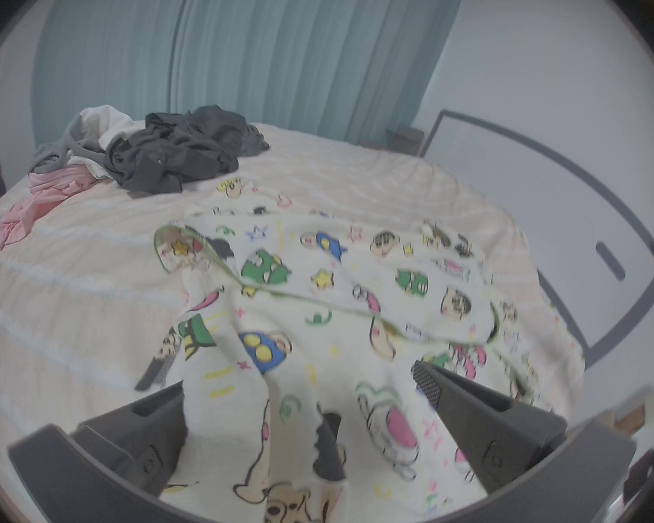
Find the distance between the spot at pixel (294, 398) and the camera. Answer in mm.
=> 114
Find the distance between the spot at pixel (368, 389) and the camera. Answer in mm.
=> 120
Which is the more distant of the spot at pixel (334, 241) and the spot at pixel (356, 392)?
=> spot at pixel (334, 241)
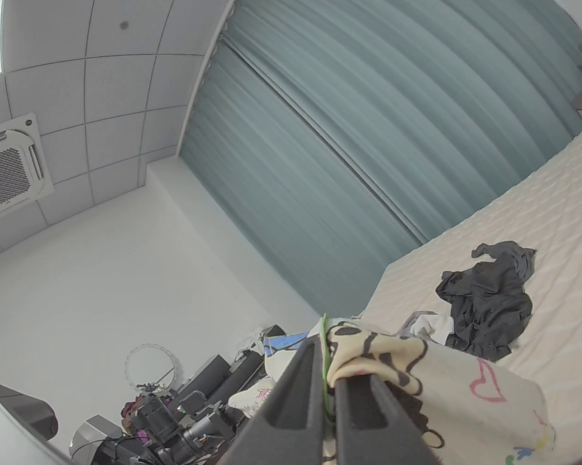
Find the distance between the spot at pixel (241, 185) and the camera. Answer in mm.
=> 2486
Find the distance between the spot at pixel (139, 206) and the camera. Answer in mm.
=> 2731
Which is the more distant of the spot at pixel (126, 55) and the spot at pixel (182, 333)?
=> spot at pixel (182, 333)
